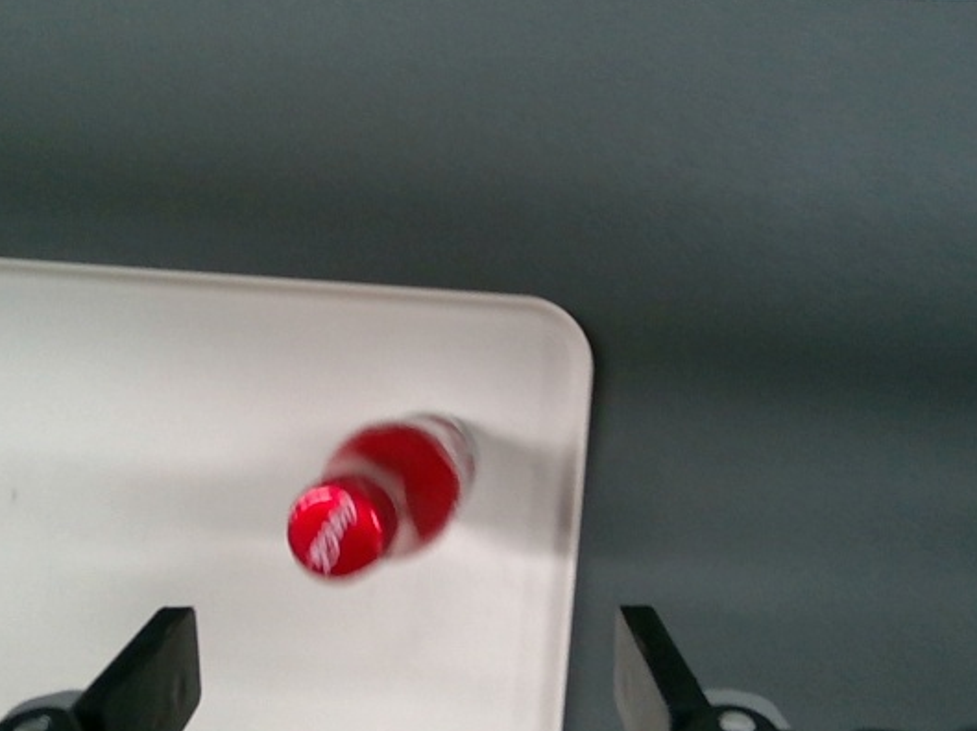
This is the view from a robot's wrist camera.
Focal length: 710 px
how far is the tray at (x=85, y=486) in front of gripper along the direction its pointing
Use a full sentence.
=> Only counting the approach direction, the tray is forward of the fingertip plane by 0.230 meters.
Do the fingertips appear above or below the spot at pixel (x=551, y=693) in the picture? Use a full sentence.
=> The fingertips appear above the spot at pixel (x=551, y=693) in the picture.
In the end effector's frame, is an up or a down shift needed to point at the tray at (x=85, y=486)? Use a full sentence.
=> In the gripper frame, pointing straight at the tray at (x=85, y=486) requires the gripper to move down.
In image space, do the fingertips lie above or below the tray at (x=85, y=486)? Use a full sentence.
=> In the photo, the fingertips are below the tray at (x=85, y=486).
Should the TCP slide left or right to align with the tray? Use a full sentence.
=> To grasp the tray, the jaws have to slide left.
